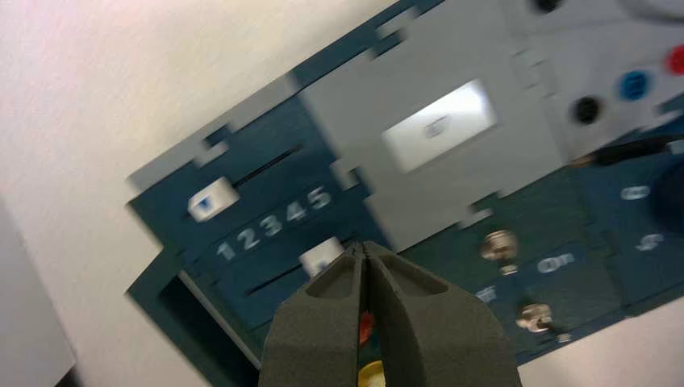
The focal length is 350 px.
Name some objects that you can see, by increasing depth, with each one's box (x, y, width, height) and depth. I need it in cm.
black probe: [570, 135, 114, 32]; 15.5 cm
blue round socket: [619, 70, 31, 31]; 16.5 cm
black round socket: [571, 97, 31, 28]; 16.8 cm
blue gray task board: [129, 0, 555, 385]; 17.4 cm
metal toggle switch: [481, 230, 37, 46]; 18.9 cm
metal toggle switch: [516, 304, 55, 39]; 20.2 cm

